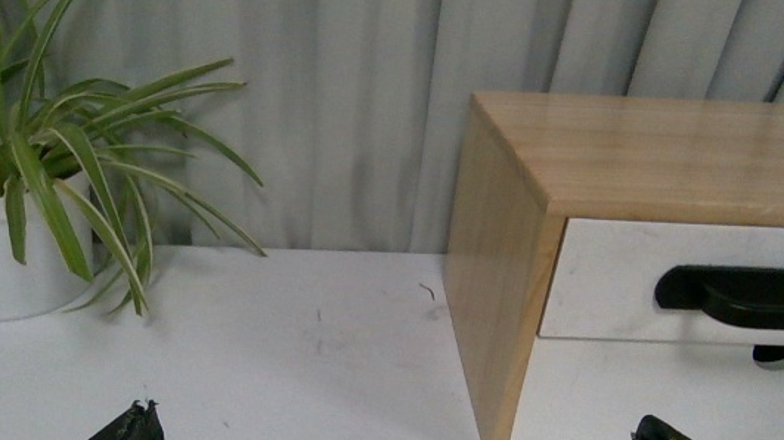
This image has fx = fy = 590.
How big is the sideways gap from the hand to the black handle, and which way?
[A] right by 0.228 metres
[B] left by 0.228 metres
Answer:
[A] right by 0.228 metres
Find the depth of the black handle.
[A] 0.325 metres
[B] 0.710 metres
Answer:
[A] 0.325 metres
